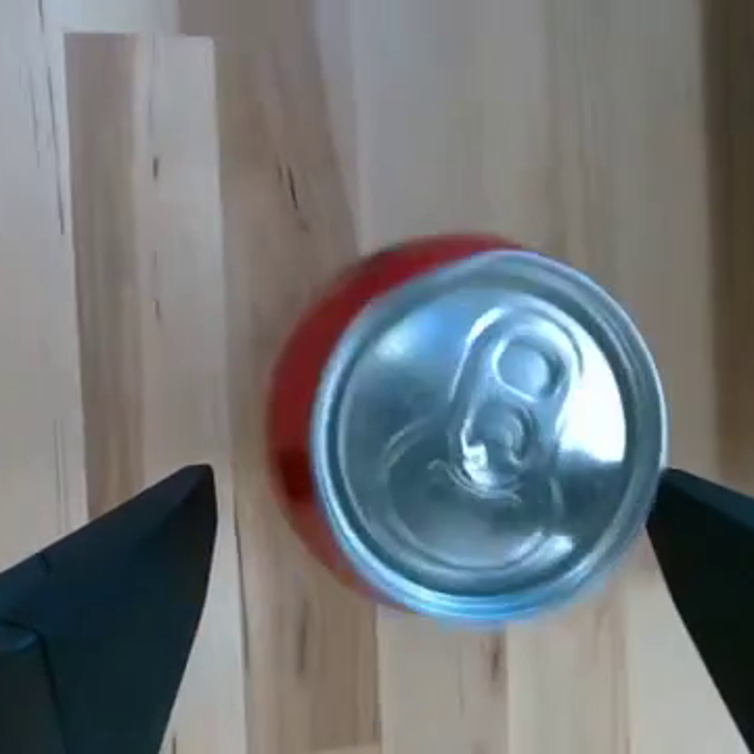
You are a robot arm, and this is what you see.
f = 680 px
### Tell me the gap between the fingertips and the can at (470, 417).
0.6 inches

